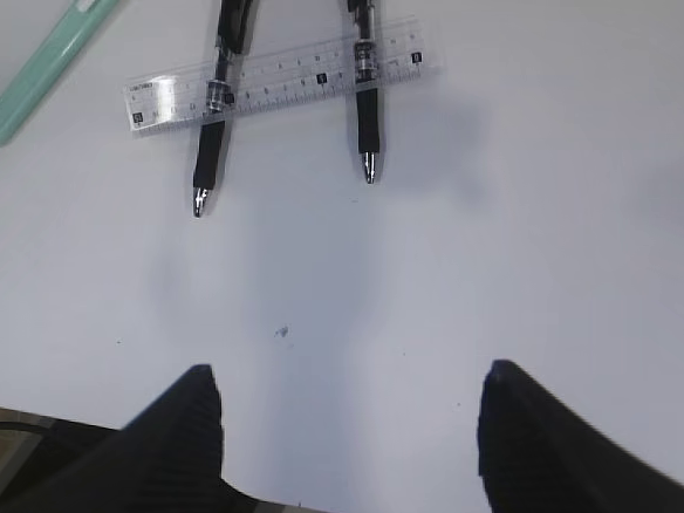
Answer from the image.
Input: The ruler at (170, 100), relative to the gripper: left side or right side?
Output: Looks like left.
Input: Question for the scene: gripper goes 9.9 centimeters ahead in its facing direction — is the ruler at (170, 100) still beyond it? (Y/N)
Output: Y
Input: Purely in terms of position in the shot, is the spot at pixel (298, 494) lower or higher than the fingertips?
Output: In the shot, the spot at pixel (298, 494) appears lower than the fingertips.
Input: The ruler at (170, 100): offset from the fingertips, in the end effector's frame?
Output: The gripper should go 8.9 centimeters to the left, 2.3 centimeters up and 21.6 centimeters forward.
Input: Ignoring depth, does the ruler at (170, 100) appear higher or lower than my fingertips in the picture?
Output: In the picture, the ruler at (170, 100) appears higher than the fingertips.
